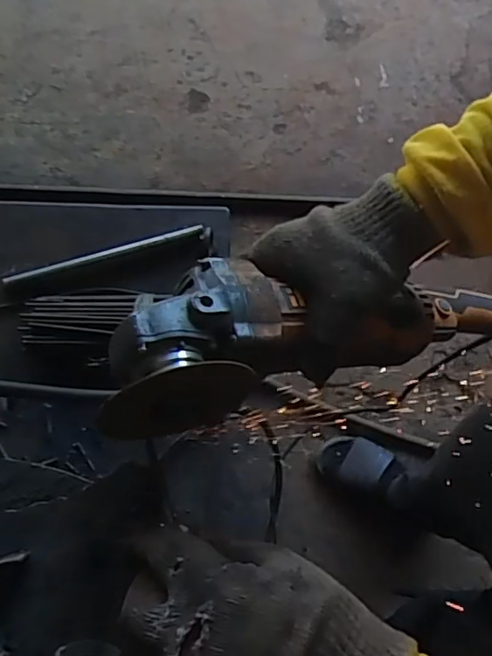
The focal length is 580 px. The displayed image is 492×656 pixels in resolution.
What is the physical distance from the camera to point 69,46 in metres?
1.472

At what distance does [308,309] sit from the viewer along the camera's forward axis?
1.160 ft

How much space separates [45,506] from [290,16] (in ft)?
5.063

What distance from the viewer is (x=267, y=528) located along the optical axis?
108.7cm

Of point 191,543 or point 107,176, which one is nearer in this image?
point 191,543

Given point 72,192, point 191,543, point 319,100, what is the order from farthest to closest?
point 319,100
point 72,192
point 191,543

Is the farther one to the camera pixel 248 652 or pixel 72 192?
pixel 72 192

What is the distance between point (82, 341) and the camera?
2.164 ft

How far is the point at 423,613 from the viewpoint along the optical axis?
1029mm

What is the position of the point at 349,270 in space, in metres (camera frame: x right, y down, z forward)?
(0.062, -0.035, 0.346)

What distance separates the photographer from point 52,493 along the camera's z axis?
366 mm

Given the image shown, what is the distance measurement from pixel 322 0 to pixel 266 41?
242 millimetres

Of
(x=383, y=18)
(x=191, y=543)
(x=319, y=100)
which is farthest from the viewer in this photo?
(x=383, y=18)

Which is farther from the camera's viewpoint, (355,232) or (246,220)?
(246,220)

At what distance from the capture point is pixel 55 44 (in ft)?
4.829

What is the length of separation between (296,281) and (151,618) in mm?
202

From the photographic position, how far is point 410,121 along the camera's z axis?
4.590ft

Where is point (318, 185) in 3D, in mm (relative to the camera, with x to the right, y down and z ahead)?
(163, -320, 1294)

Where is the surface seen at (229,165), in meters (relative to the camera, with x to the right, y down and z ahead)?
(-0.039, -0.380, 1.343)

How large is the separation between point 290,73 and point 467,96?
0.448 meters

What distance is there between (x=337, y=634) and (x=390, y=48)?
5.099 ft

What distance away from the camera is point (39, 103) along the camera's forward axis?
139.2 cm

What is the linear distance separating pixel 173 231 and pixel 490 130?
1.433 ft
